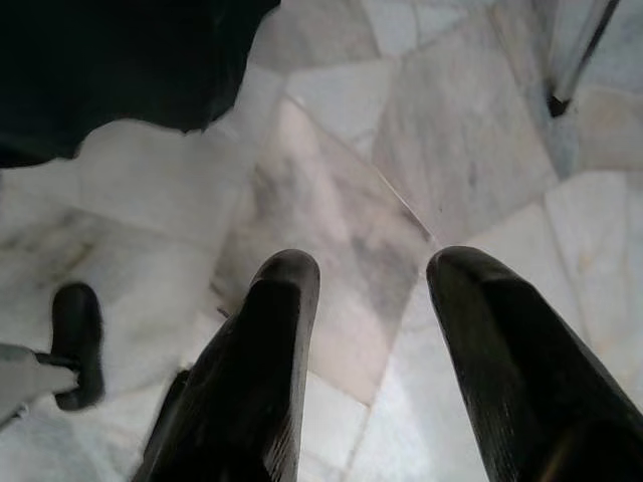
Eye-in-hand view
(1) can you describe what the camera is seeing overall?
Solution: the camera is looking down at a pale floor made of irregular marble-like pieces in white and grey. two dark gripper fingers reach in from the bottom, and a dark piece of fabric hangs in at the top left. there's also a caster-like black wheel at the lower left and a thin metal leg at the top right.
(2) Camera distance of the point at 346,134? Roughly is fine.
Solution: Approximately 67 centimeters
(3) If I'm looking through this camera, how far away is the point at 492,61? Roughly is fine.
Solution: Approximately 68 centimeters
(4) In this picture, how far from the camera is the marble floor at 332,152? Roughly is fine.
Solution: Approximately 66 centimeters
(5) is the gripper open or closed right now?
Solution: open, with a clear gap
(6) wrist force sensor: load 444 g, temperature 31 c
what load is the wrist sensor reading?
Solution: the wrist sensor reads a load of 444 g.
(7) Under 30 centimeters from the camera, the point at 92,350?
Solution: No
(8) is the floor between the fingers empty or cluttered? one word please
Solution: empty
